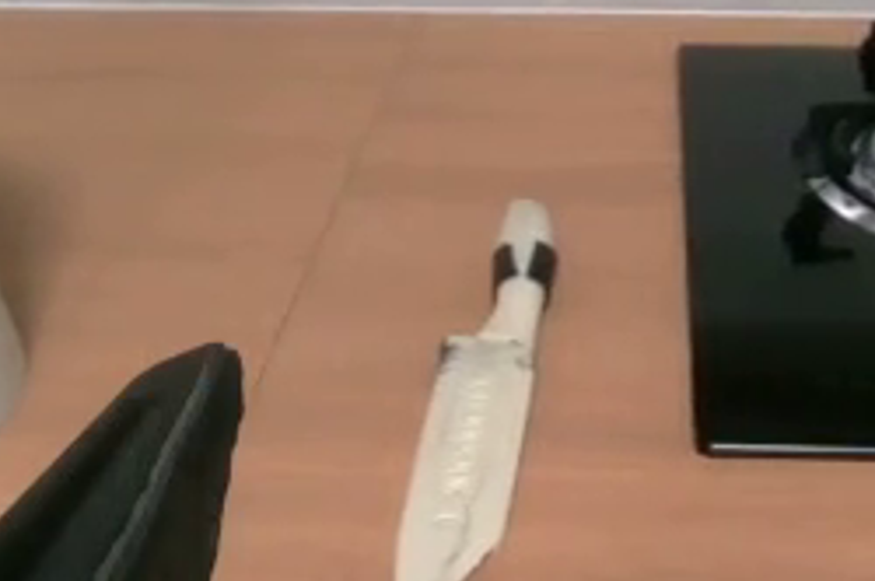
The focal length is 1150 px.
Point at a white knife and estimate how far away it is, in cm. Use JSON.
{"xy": [481, 390], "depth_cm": 47.4}
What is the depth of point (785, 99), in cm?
70.9
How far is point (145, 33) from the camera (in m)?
0.81
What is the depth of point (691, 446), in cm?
47.2
